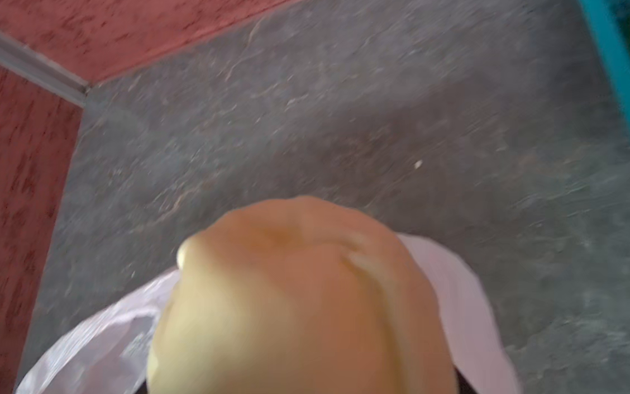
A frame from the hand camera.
Can you measure the surface at x=560, y=167 to the surface at x=173, y=186?
48.8 centimetres
Judging by depth only, is the surface at x=173, y=186 nearer to the viewer than the surface at x=617, y=10? Answer yes or no.
no
What's the z-distance of the surface at x=560, y=167 from the camera?
34.7 centimetres
What's the additional depth of the surface at x=74, y=373 compared with the surface at x=152, y=380?
13.6 centimetres
